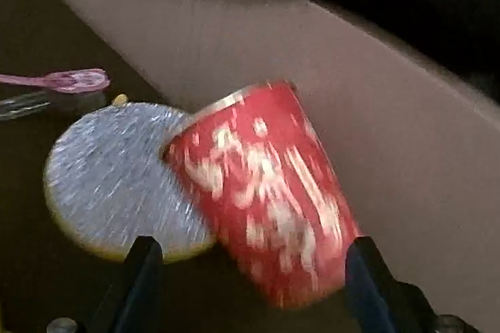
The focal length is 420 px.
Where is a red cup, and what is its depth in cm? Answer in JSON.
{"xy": [249, 159], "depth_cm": 15.9}
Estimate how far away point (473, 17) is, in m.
0.122
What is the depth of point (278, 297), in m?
0.160
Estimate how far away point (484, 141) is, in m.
0.145
